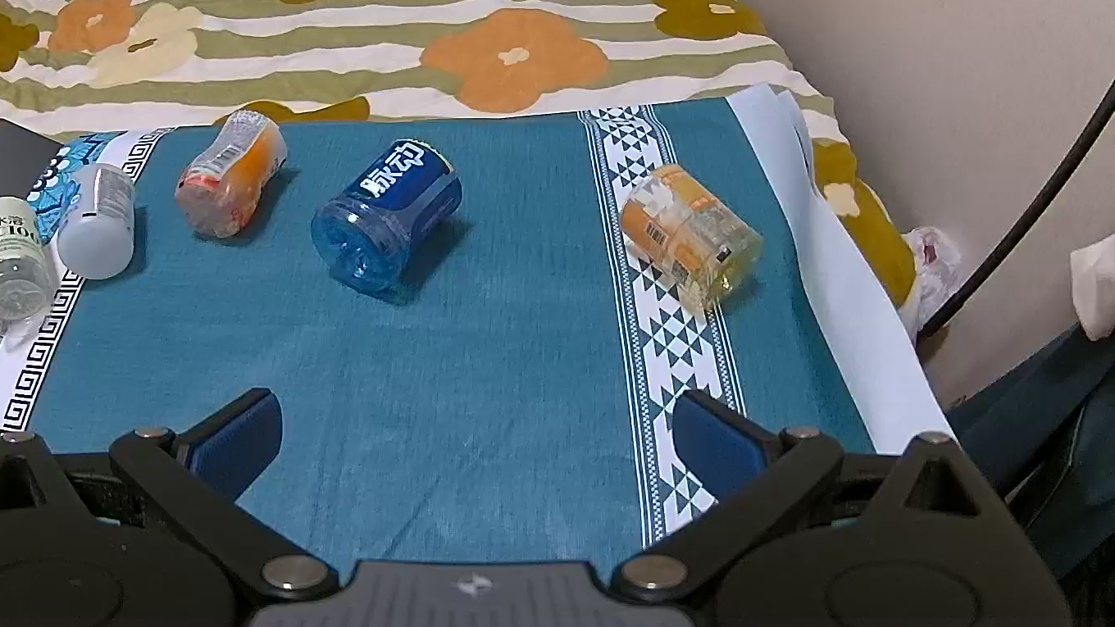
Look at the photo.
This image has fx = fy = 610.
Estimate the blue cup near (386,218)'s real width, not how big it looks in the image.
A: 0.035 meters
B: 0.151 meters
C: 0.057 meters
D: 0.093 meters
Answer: C
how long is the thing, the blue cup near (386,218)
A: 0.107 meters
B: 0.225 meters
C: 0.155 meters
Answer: A
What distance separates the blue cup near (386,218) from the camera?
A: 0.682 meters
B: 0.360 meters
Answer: B
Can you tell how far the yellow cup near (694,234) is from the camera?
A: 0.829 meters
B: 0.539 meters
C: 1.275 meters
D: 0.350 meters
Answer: D
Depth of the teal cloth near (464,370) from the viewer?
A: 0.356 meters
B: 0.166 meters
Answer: A
